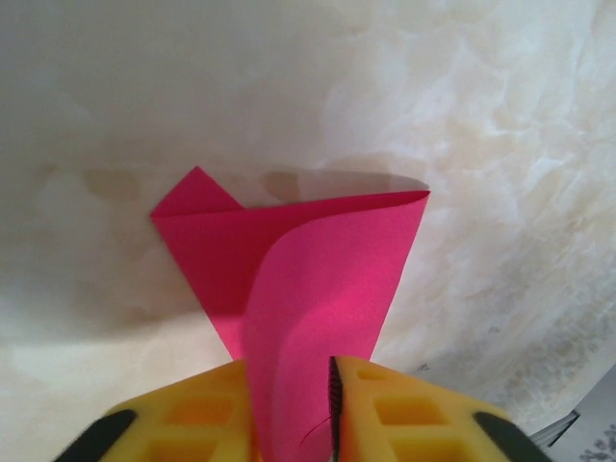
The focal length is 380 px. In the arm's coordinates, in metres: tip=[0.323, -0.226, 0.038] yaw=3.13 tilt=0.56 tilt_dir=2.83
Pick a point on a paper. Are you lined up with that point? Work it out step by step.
Paper: pixel (318, 270)
Where the gripper would land: (279, 334)
Gap right in the picture ~ 0.014 m
Gap up in the picture ~ 0.014 m
Picture right, in the arm's axes = (cos(yaw), sin(yaw)) = (cos(3.13), sin(3.13)) = (-1.000, 0.012)
Picture up, in the arm's axes = (-sin(yaw), cos(yaw)) = (-0.012, -1.000)
Move = gap right * picture right + gap up * picture up = 0.014 * (-1.000, 0.012) + 0.014 * (-0.012, -1.000) = (-0.014, -0.014) m
New position = tip + move = (0.323, -0.226) + (-0.014, -0.014) = (0.309, -0.240) m
Length of the move = sqrt((-0.014)**2 + (-0.014)**2) = 0.01980 m
Lined up (within 0.02 m)? 0.01980 < 0.02, so yes
